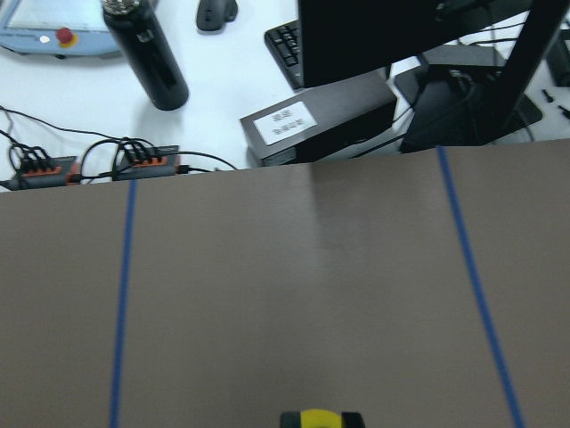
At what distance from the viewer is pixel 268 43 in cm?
75.3

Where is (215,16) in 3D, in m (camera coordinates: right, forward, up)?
(-0.131, 0.778, 0.371)

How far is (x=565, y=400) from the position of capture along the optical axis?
39.3 cm

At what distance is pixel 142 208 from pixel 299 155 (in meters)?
0.235

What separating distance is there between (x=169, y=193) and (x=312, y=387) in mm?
290

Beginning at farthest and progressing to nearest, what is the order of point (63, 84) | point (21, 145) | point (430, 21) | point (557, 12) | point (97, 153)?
point (63, 84)
point (97, 153)
point (21, 145)
point (430, 21)
point (557, 12)

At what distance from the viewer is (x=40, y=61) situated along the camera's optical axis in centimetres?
79.7

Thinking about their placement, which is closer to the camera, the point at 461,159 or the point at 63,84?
the point at 461,159

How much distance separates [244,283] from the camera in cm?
47.0

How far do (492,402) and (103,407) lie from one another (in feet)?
1.287

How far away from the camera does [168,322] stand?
459mm

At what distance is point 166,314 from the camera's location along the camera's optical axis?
463 mm

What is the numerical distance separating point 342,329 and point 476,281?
0.510 feet

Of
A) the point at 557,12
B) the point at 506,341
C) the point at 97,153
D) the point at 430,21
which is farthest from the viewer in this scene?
the point at 97,153

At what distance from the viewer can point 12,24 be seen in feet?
2.631

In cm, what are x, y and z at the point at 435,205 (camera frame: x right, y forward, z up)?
(17.8, 48.9, 0.8)

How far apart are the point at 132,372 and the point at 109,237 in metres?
0.165

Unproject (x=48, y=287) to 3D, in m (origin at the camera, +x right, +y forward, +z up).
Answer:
(-0.282, 0.489, -0.089)

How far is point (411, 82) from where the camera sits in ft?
2.235

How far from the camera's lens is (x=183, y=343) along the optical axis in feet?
1.470

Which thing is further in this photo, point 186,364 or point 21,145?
point 21,145

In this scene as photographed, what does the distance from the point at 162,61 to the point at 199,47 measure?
0.172 meters

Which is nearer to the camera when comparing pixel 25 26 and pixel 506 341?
pixel 506 341
